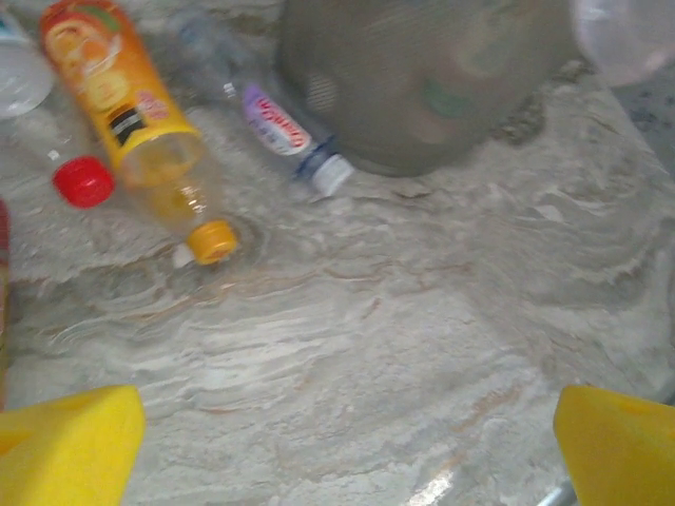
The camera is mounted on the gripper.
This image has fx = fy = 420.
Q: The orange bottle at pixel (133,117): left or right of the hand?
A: left
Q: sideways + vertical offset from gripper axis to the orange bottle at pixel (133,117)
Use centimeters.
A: left: 13.9 centimeters; up: 3.7 centimeters
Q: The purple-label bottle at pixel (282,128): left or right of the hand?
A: left
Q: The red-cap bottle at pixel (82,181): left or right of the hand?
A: left
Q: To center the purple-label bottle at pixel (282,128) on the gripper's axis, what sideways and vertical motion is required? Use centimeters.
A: left: 4.9 centimeters; up: 2.3 centimeters
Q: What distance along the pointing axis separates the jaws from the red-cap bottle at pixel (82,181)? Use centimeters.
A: approximately 17.9 centimeters
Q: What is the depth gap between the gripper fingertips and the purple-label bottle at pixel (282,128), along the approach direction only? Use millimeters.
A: approximately 250 millimeters
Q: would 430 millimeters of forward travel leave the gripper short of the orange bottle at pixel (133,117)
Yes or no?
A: no
